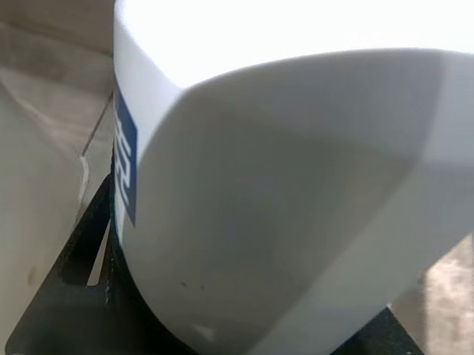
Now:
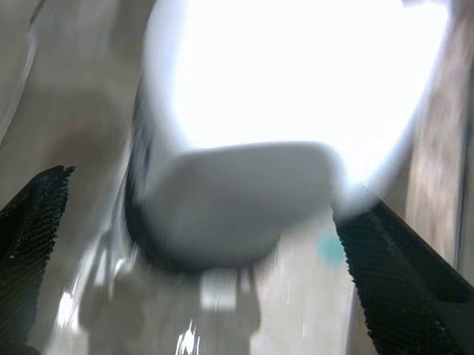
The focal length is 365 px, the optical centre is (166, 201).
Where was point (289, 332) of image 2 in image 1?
out of view
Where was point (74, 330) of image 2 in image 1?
out of view
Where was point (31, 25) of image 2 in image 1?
[88, 154]
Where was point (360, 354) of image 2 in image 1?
out of view
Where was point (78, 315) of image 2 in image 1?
out of view
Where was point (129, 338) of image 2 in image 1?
out of view
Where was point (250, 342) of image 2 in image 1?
out of view
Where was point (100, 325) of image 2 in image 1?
out of view
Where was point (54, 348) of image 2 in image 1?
out of view
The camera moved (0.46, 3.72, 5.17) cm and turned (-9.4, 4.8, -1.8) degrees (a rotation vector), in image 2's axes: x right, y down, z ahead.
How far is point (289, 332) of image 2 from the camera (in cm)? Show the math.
In image 1: out of view, so can't triangulate
Estimated depth ≈ 28.1 cm
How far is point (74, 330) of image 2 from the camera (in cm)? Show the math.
In image 1: out of view, so can't triangulate
Estimated depth ≈ 25.6 cm
